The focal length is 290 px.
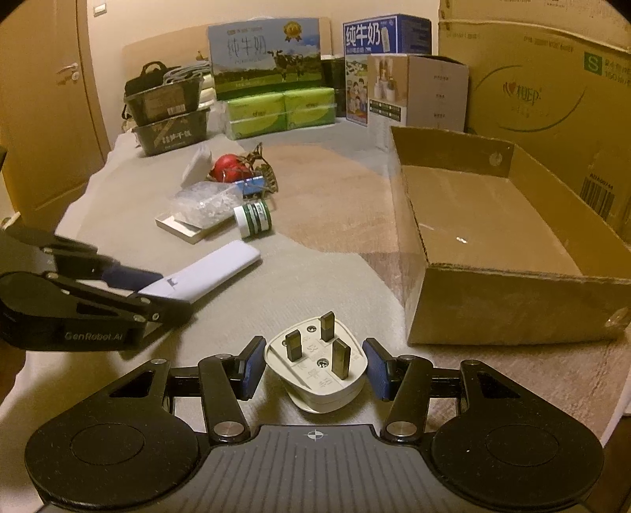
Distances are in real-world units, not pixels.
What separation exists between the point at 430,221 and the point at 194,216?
0.806ft

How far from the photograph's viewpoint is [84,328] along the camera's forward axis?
103mm

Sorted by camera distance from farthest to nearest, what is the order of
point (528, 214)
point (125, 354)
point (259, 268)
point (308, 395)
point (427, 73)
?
point (427, 73) → point (528, 214) → point (259, 268) → point (125, 354) → point (308, 395)

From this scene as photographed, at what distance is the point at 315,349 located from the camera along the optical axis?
0.431ft

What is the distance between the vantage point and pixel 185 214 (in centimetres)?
29.5

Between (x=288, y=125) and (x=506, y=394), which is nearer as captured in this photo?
(x=506, y=394)

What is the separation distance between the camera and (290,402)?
0.510ft

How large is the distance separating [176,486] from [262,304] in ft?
0.588

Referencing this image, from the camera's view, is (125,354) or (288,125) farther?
(288,125)

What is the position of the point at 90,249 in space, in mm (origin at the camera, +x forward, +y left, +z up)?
(176, 168, 18)

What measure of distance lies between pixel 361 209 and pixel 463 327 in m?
0.190

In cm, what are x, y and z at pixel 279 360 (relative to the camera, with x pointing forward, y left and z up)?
(12.8, 1.5, -3.9)

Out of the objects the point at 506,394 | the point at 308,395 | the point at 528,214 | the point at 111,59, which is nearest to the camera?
the point at 506,394

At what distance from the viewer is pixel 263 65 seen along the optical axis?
1.845ft

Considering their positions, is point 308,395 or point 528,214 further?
point 528,214

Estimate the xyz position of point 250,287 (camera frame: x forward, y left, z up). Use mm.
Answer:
(231, 50, -11)

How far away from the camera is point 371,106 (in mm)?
474

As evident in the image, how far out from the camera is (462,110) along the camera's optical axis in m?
0.405

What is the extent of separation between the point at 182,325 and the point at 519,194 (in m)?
0.449

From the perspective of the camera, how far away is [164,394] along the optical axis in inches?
2.70

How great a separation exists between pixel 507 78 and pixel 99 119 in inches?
75.61

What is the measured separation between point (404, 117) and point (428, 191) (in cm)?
14.5

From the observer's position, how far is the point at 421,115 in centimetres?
39.4
